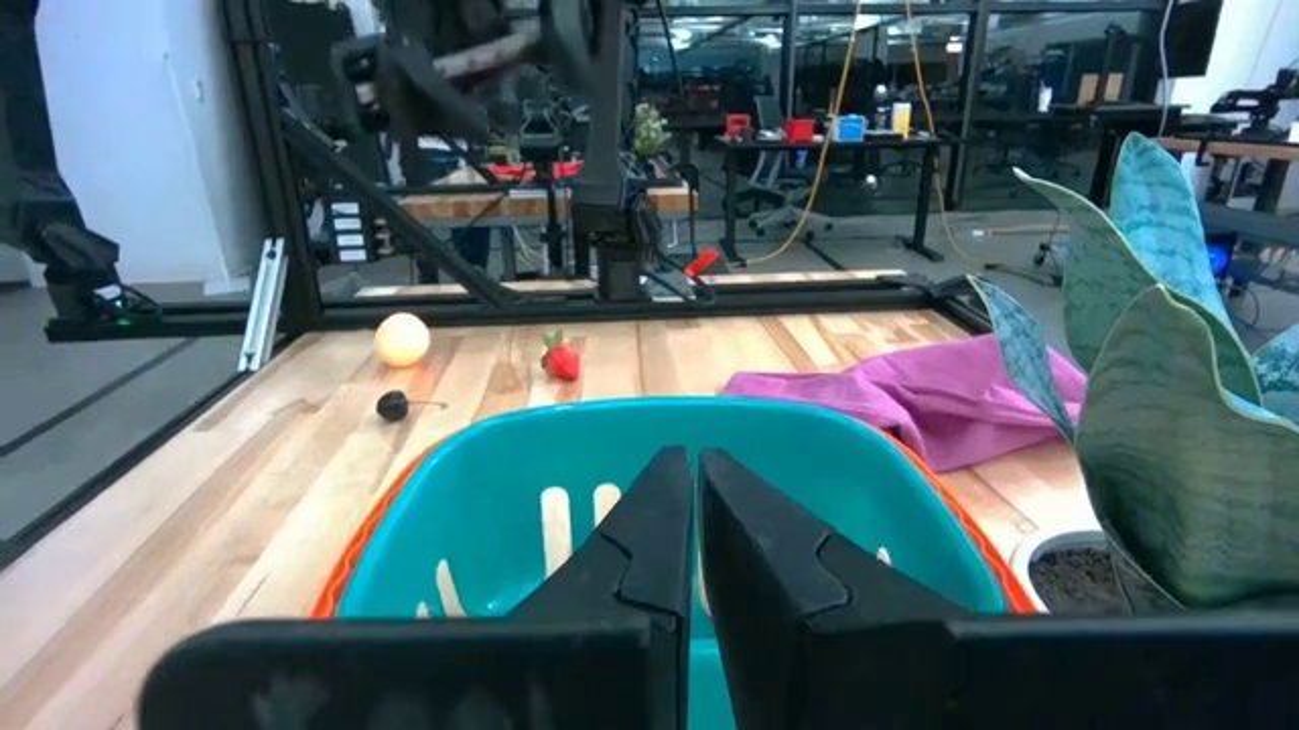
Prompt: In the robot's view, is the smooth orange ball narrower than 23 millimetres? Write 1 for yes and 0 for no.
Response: 0

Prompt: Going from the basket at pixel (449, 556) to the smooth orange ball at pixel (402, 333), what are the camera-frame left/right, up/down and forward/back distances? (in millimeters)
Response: Left 143 millimetres, up 117 millimetres, forward 335 millimetres.

